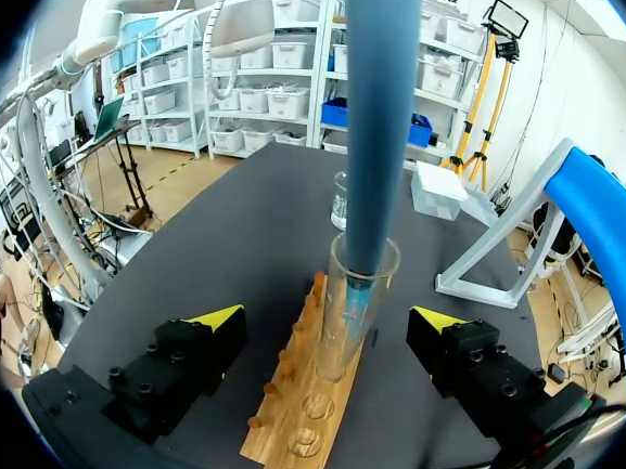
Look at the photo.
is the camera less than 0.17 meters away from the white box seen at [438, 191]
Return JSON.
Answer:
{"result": false}
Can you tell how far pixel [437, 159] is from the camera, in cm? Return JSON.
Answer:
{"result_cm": 182.5}
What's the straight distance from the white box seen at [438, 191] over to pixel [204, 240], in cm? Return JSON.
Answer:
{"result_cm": 43.7}
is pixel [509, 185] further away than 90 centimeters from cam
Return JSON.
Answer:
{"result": true}
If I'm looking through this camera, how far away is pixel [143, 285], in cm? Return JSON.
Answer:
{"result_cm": 26.9}
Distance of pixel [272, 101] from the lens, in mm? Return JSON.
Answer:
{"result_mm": 1575}
